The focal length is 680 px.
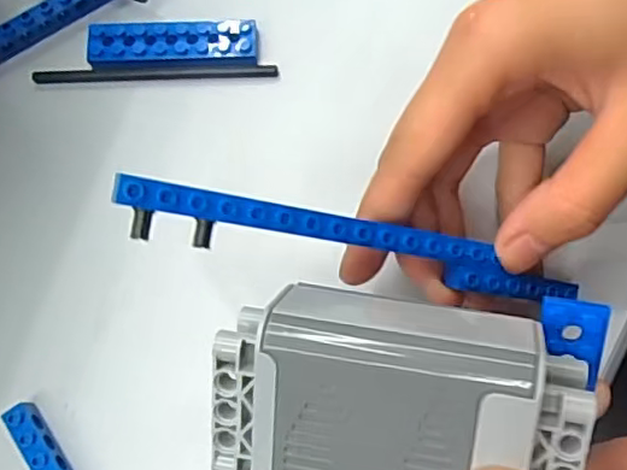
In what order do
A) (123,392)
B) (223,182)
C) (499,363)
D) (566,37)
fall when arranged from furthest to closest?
(223,182) > (123,392) > (566,37) > (499,363)

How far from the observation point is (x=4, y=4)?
281 mm

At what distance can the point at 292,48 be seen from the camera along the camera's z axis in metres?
0.27

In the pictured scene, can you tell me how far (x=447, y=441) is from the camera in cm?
15.2

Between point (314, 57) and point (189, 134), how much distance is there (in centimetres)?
5.7

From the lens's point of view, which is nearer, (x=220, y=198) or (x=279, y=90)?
(x=220, y=198)

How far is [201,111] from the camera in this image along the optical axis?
0.27m

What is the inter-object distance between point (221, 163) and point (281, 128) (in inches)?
1.06

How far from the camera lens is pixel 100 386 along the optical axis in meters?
0.24

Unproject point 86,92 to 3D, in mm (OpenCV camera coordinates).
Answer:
(-87, -55, 267)

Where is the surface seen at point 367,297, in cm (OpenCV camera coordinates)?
(1.4, 1.6, 17.2)

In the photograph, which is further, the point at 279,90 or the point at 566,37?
the point at 279,90

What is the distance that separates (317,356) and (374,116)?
13.0cm

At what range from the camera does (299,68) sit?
268 millimetres

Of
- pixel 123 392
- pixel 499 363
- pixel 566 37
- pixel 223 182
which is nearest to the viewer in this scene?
pixel 499 363

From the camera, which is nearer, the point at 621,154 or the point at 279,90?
the point at 621,154

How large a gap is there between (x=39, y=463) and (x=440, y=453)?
13.8cm

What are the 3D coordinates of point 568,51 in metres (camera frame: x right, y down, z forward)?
(0.068, -0.049, 0.179)

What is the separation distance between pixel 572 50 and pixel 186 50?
0.482 ft

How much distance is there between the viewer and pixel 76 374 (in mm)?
241

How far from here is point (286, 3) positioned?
275mm

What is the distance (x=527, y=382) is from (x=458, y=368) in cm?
1.5

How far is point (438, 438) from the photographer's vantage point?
0.500ft
